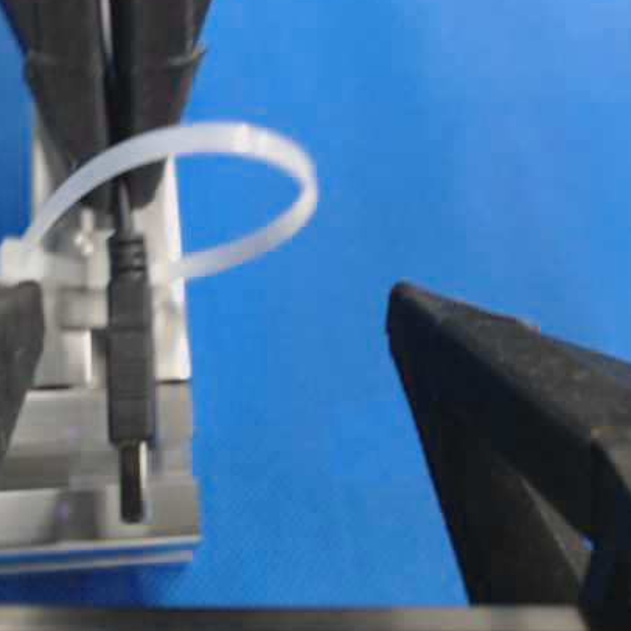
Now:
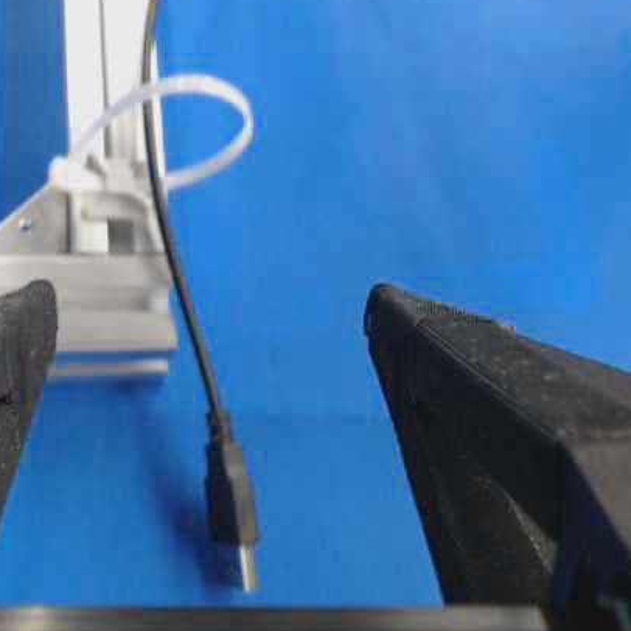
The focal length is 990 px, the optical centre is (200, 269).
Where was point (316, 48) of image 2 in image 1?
[401, 36]
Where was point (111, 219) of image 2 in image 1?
[97, 329]
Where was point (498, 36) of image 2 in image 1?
out of view
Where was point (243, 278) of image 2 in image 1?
[304, 392]
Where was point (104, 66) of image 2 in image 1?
hidden
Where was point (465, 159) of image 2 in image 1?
[622, 192]
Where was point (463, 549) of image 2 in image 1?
on the gripper
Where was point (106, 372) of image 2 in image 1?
[94, 566]
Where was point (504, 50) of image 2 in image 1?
out of view
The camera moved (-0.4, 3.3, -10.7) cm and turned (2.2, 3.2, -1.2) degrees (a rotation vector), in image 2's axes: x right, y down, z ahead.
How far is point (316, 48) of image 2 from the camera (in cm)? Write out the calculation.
In image 1: (401, 36)
Lens distortion: small
With the camera's turn undone = (401, 36) rotated by (-2.2, -3.2, 1.2) degrees = (347, 81)
Parallax in y = 81 - 48 = 33 px
Pixels from centre = 81 - 269 = -188 px
Depth = (focal length * move down - pixels from centre * move ahead) / parallax = (990 * 3.3 - (-188) * (-10.7)) / 33 = (3267 - 2011.6) / 33 = 1255.4 / 33 = 38.0 cm
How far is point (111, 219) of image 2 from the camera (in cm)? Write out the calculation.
In image 1: (97, 329)
Lens distortion: small
With the camera's turn undone = (97, 329) rotated by (-2.2, -3.2, 1.2) degrees = (39, 365)
Parallax in y = 365 - 219 = 146 px
Pixels from centre = 365 - 269 = 96 px
Depth = (focal length * move down - pixels from centre * move ahead) / parallax = (990 * 3.3 - 96 * (-10.7)) / 146 = (3267 - (-1027.2)) / 146 = 4294.2 / 146 = 29.4 cm
